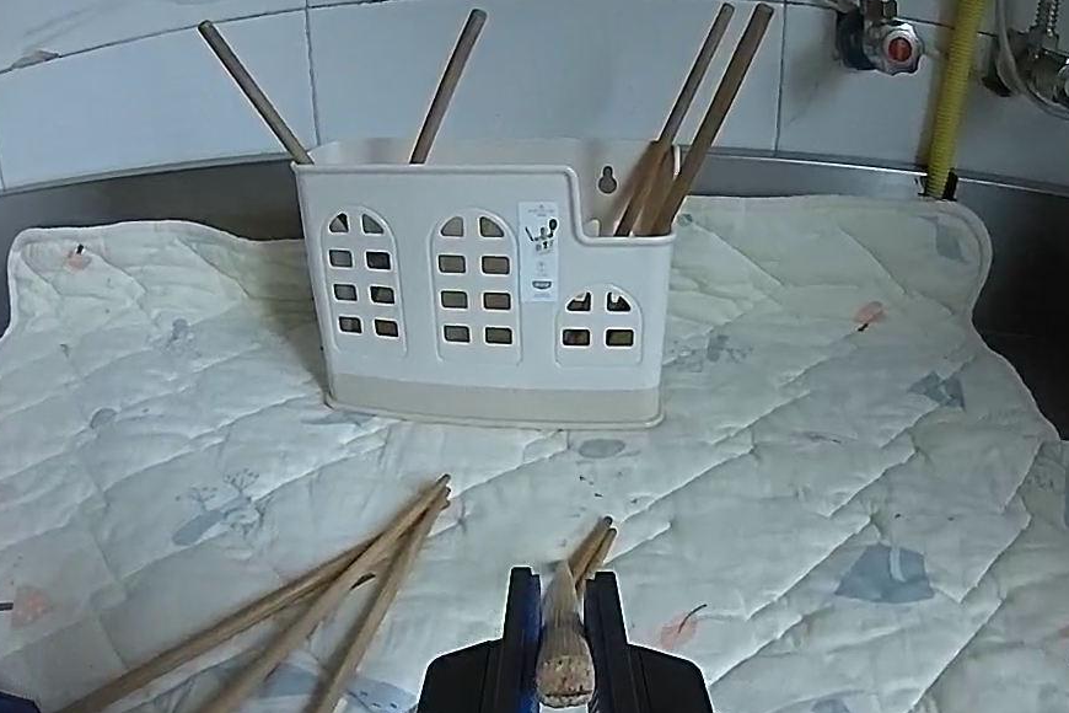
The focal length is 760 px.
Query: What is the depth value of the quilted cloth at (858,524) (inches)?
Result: 13.0 inches
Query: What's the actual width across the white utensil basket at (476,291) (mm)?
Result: 188 millimeters
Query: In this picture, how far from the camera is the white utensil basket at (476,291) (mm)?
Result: 373 millimeters
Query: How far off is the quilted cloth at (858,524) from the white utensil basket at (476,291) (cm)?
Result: 21.7 centimeters
